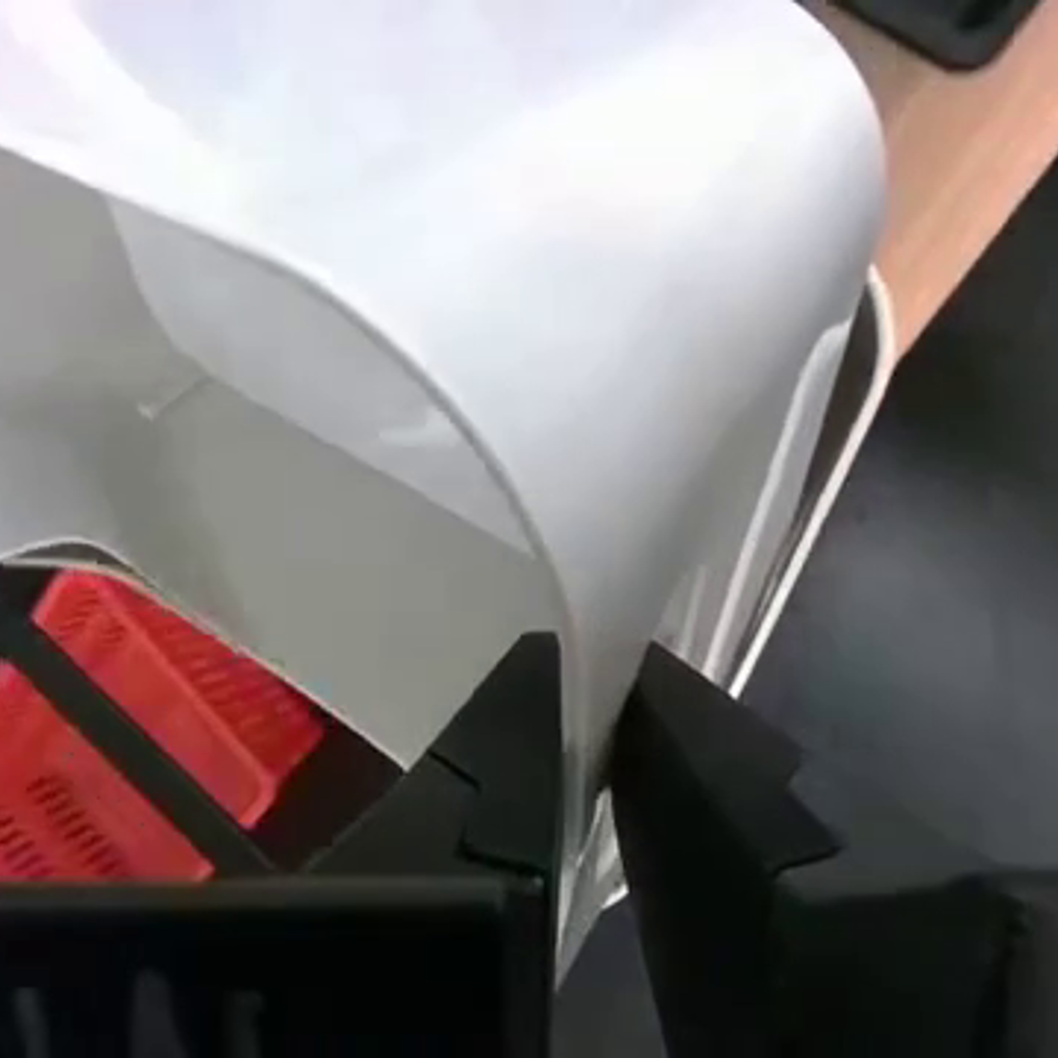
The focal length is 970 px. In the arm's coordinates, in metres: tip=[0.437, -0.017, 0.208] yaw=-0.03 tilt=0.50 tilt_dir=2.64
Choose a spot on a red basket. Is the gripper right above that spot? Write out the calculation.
Red basket: at (33, 812)
Spot straight below the gripper: (859, 508)
Gap right in the image ≈ -0.329 m
Gap up in the image ≈ -0.147 m
Image right, in the arm's axes = (cos(yaw), sin(yaw)) = (cos(-0.03), sin(-0.03)) = (1.000, -0.030)
Image up, in the arm's axes = (-sin(yaw), cos(yaw)) = (0.030, 1.000)
Move = gap right × image right + gap up × image up = -0.329 × (1.000, -0.030) + (-0.147) × (0.030, 1.000) = (-0.333, -0.137) m
Target = tip + move = (0.437, -0.017) + (-0.333, -0.137) = (0.104, -0.154) m
Length of the move = √((-0.333)² + (-0.137)²) = 0.360 m
Lined up (within 0.02 m)? 0.360 ≥ 0.02, so no
